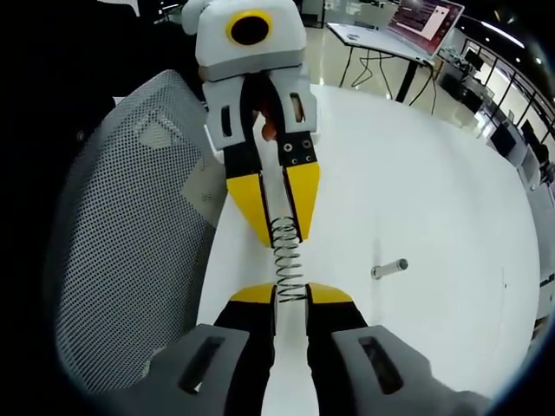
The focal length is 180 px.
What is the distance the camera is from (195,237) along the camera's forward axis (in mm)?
218

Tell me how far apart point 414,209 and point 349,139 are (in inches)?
6.23

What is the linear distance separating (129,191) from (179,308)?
0.502 ft

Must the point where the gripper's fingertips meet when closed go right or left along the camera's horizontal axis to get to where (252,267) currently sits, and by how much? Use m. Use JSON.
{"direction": "left", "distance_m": 0.040}

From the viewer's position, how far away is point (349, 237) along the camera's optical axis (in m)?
0.21

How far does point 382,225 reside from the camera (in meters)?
0.22

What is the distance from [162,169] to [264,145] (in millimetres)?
163

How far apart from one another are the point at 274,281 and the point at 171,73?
27.4 cm

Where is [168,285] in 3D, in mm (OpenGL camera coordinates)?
(-138, -95, -171)

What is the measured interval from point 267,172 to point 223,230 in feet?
0.34

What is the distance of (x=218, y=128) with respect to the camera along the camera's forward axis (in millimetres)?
115

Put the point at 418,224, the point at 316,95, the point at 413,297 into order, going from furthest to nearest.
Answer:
the point at 316,95 > the point at 418,224 > the point at 413,297

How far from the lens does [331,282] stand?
18.6 centimetres

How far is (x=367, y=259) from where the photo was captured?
196 millimetres

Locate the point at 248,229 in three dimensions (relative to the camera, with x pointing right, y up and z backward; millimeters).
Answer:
(-44, -29, -218)

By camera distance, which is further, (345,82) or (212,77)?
(345,82)

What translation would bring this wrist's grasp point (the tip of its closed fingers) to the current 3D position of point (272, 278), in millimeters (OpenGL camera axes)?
(-17, -19, -65)

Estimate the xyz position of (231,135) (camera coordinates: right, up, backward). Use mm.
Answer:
(-37, 48, -117)

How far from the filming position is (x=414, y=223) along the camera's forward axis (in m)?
0.22

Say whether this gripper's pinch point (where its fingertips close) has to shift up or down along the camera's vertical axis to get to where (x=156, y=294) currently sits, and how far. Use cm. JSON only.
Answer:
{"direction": "down", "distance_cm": 4.0}

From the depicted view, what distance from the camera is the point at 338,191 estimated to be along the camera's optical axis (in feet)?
0.79

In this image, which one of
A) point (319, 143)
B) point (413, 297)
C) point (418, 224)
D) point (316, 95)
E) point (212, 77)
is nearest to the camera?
point (212, 77)

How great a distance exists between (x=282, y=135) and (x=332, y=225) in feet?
0.45

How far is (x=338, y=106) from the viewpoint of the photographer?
341mm

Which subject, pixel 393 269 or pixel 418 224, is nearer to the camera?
pixel 393 269

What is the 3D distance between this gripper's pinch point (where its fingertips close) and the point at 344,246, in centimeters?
10.5

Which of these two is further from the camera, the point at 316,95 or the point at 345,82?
the point at 345,82
